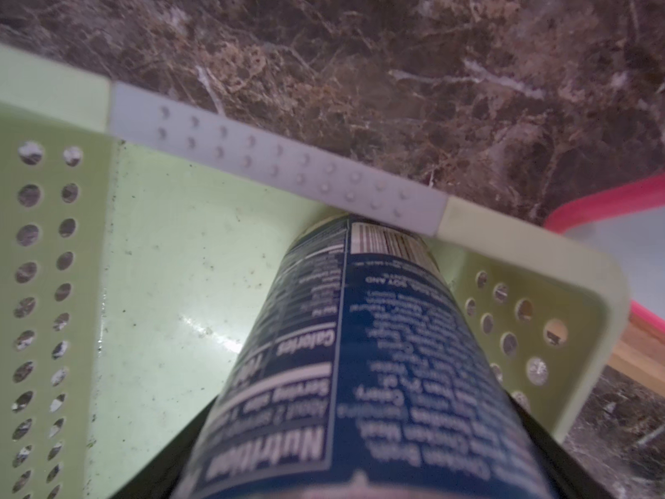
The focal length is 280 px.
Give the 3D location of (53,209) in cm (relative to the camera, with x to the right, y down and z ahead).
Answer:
(-11.5, -1.5, 12.5)

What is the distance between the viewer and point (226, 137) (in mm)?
66

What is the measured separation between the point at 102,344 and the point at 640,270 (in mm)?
254

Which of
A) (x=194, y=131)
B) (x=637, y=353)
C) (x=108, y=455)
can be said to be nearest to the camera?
(x=194, y=131)

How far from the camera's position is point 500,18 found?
13.1cm

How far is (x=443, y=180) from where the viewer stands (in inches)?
5.87

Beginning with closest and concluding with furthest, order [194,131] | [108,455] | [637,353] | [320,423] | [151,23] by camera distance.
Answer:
[320,423] → [194,131] → [637,353] → [151,23] → [108,455]

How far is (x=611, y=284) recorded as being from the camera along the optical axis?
75mm

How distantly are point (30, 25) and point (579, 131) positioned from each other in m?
0.27

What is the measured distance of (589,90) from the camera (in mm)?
137

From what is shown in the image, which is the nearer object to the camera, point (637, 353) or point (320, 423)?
point (320, 423)

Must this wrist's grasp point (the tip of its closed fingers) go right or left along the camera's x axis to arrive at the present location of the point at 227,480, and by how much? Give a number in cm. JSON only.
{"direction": "left", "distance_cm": 2.5}

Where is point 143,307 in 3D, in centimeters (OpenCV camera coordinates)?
(-10.4, 3.0, 16.4)

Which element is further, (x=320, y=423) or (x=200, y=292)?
(x=200, y=292)

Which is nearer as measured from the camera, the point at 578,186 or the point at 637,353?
the point at 637,353

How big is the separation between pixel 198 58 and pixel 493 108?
0.15 meters

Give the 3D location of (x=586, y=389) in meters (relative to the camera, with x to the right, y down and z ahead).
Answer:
(0.078, 0.040, 0.080)

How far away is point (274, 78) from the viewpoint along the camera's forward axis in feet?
0.46

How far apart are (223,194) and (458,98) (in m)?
0.13

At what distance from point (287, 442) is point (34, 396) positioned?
0.17m

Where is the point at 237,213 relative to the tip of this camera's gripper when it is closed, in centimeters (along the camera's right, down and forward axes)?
(-5.8, -6.9, 5.8)

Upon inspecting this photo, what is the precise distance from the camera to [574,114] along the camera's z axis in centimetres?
14.0

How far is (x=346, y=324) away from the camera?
0.206 feet

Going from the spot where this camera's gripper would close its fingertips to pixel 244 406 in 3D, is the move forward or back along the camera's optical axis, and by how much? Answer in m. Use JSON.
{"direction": "back", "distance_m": 0.039}

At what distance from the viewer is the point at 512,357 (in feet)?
0.33

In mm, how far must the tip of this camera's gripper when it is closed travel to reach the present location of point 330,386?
52

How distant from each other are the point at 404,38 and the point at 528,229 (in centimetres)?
11.1
